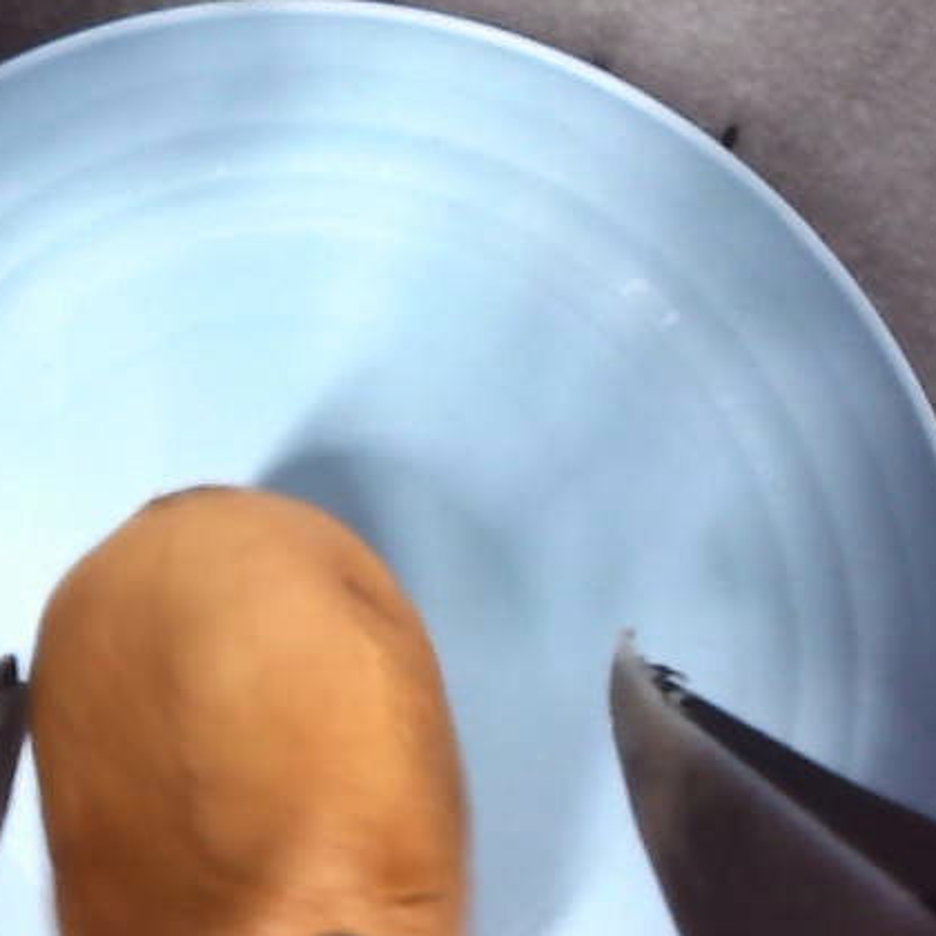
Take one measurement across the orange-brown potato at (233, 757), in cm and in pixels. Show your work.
Physical size ≈ 4.9 cm
Edges: (36, 757), (455, 757)
Size in the image = 455 - 36 = 419 px
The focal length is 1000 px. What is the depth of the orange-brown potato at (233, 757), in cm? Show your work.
Depth = focal length · physical size / size in the image = 1000 · 4.9 / 419 = 11.7 cm
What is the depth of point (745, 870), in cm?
8.6
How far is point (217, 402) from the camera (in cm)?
17.0
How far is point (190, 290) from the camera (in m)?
0.169
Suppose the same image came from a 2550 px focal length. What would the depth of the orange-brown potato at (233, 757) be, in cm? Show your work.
Depth = focal length · physical size / size in the image = 2550 · 4.9 / 419 = 29.8 cm
